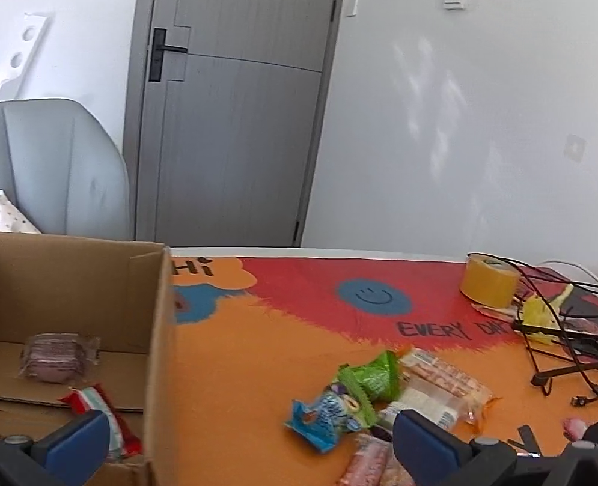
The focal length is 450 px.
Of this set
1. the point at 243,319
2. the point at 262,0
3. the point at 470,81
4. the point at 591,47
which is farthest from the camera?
the point at 262,0

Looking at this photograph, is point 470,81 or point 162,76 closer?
point 470,81

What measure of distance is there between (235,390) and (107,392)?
0.097m

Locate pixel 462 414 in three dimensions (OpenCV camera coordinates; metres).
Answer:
(0.132, 0.130, 0.318)

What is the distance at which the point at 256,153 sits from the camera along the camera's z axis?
1952mm

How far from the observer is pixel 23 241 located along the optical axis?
276 millimetres

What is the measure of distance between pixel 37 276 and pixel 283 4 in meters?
1.793

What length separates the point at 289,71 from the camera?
185.7 centimetres

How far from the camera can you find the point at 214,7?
5.379ft

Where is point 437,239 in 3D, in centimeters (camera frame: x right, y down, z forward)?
(39.7, -1.6, 124.7)

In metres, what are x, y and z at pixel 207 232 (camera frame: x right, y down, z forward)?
(-0.413, -0.050, 2.010)

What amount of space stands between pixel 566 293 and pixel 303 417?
1.331ft

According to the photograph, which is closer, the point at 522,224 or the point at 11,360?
the point at 11,360

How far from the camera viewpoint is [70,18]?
1.443m

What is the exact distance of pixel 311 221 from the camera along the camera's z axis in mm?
2075

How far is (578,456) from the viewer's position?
7.8 centimetres

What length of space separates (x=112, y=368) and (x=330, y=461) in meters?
0.172

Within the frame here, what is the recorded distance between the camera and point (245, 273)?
514 mm

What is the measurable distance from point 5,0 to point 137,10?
1.821 ft

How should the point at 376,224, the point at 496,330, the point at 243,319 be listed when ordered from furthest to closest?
the point at 376,224
the point at 496,330
the point at 243,319

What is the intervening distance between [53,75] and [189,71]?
551 mm

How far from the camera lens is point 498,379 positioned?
396 mm

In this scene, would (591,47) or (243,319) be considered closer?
(243,319)
